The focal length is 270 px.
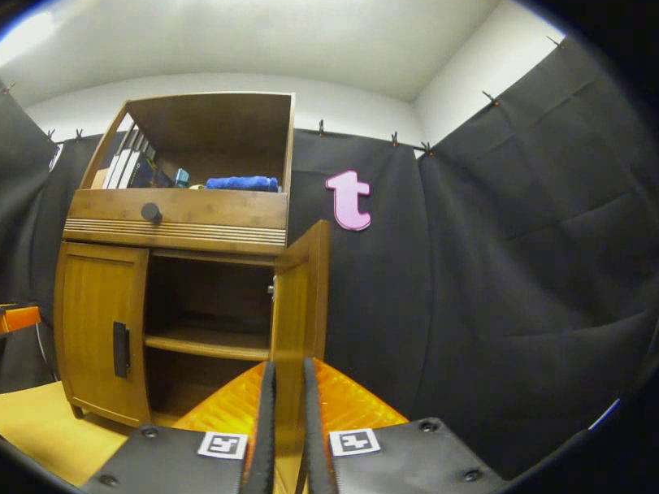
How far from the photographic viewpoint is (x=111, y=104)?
44.68 inches

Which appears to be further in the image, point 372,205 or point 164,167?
point 372,205

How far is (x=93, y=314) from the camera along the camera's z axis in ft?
1.143

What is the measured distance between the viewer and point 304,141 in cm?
95.9

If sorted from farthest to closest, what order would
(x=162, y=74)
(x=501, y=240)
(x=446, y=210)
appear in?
(x=162, y=74)
(x=446, y=210)
(x=501, y=240)

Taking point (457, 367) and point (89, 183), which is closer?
point (89, 183)

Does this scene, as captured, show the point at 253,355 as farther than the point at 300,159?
No

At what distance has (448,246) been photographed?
87.2cm

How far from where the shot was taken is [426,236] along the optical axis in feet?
3.097

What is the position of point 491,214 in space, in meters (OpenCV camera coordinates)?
(0.542, -0.118, 0.735)

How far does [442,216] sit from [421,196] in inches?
5.33

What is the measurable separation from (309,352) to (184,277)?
573mm

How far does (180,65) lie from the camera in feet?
4.325

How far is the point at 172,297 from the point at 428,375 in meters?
0.891

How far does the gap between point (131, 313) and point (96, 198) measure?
300 mm

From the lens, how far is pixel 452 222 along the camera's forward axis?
0.873m

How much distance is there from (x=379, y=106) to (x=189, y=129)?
5.490ft

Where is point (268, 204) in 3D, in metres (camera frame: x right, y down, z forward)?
(-0.111, -0.090, 0.466)

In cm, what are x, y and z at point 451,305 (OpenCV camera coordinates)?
(42.7, 22.0, 80.7)

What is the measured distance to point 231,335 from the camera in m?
0.548

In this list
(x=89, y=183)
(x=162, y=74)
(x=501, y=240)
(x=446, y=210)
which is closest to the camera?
(x=89, y=183)

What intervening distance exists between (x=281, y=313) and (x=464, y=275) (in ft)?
2.263

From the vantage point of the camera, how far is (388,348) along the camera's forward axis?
0.815 metres
